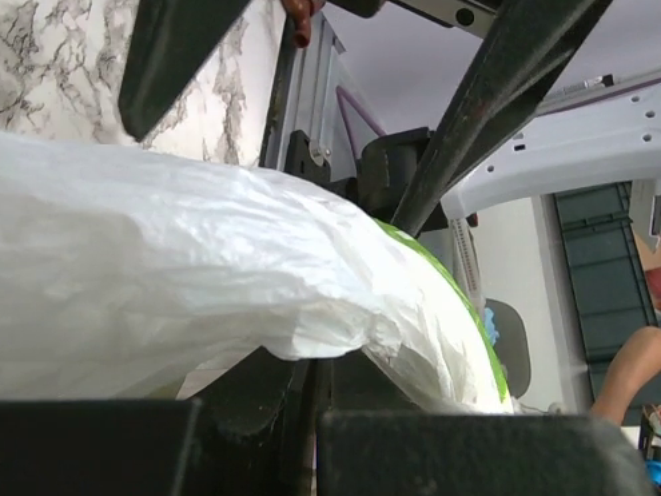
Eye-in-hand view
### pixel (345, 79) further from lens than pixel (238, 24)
yes

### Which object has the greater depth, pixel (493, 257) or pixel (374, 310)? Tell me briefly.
It's pixel (493, 257).

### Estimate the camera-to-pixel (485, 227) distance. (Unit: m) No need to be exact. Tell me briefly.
About 2.26 metres.

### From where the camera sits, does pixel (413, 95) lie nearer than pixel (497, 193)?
no

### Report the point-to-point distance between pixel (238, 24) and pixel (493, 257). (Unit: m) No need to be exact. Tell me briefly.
It's about 1.89 metres.

